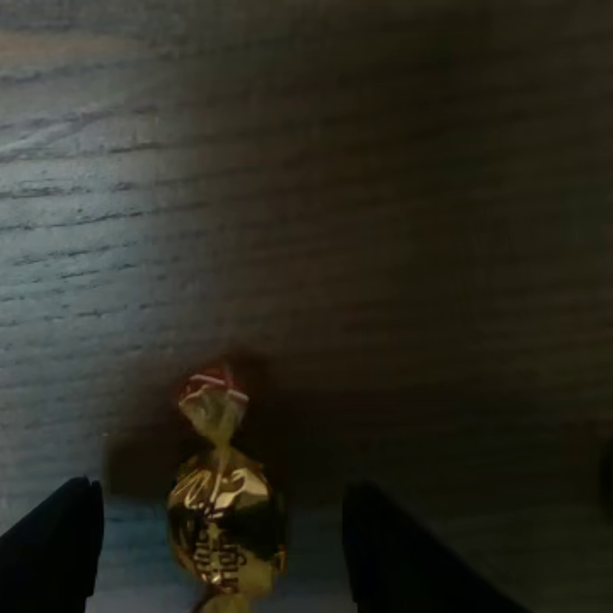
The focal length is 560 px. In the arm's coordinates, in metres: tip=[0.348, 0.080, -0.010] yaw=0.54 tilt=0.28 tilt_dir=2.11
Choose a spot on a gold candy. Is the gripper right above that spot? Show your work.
Gold candy: at (225, 509)
Going straight down, the gripper lands at: (231, 483)
Error right in the image: about 0.000 m
Error up in the image: about 0.001 m
Image right, in the arm's axes = (cos(yaw), sin(yaw)) = (cos(0.54), sin(0.54)) = (0.858, 0.514)
Image up, in the arm's axes = (-sin(yaw), cos(yaw)) = (-0.514, 0.858)
Move = error right * image right + error up * image up = 0.000 * (0.858, 0.514) + 0.001 * (-0.514, 0.858) = (-0.001, 0.001) m
Target = tip + move = (0.348, 0.080) + (-0.001, 0.001) = (0.347, 0.081) m
Distance to move = sqrt((-0.001)^2 + 0.001^2) = 0.001 m
Lined up (within 0.02 m)? 0.001 < 0.02, so yes
